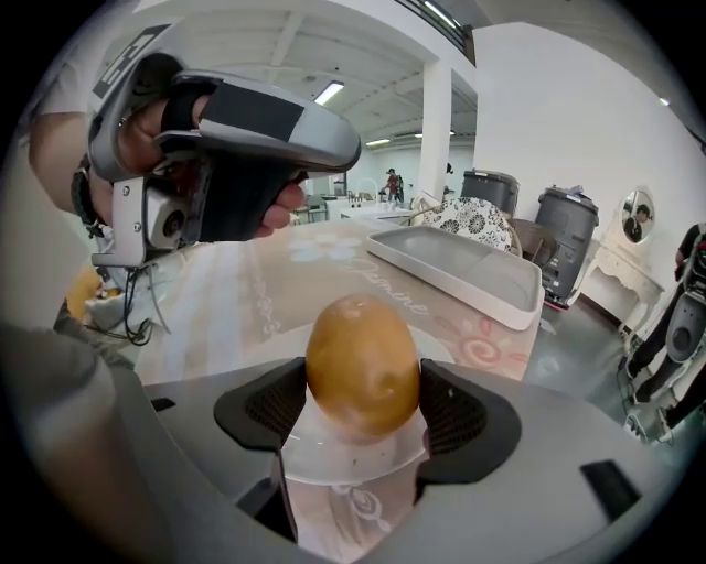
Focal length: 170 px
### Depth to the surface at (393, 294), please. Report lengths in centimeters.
22cm

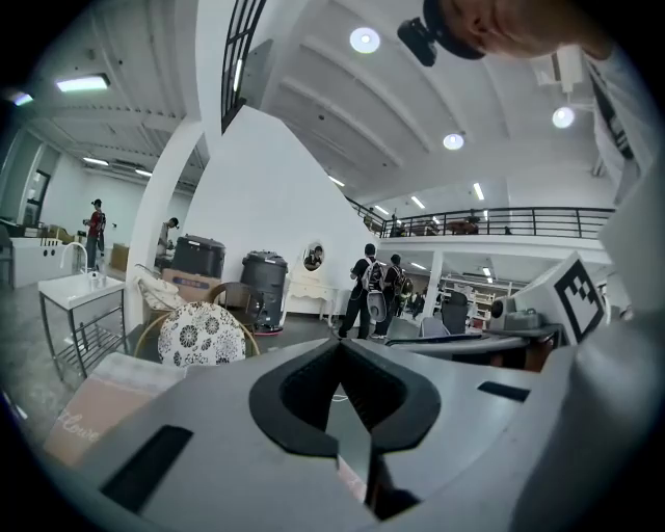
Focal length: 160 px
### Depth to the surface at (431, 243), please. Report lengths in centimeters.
431cm

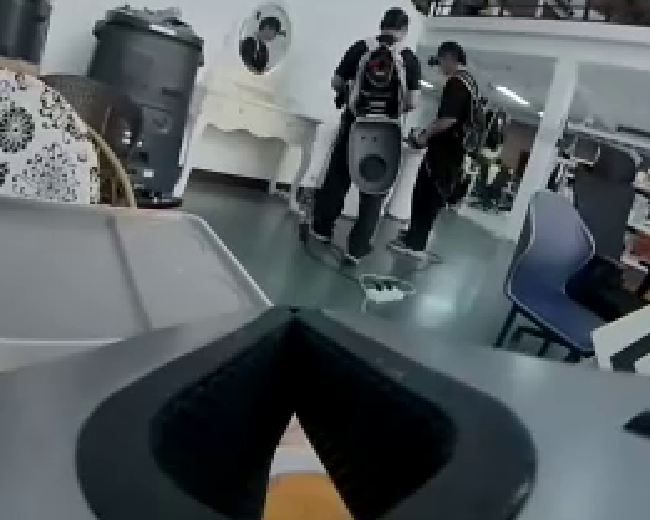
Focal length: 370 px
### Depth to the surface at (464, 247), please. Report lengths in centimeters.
375cm

